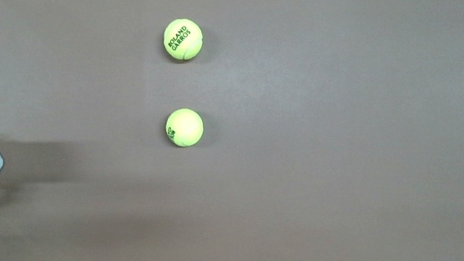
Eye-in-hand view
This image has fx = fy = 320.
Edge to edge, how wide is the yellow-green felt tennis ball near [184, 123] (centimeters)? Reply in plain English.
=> Close to 6.5 cm.
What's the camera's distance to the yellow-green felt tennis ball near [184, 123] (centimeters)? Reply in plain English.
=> Around 56.0 cm.
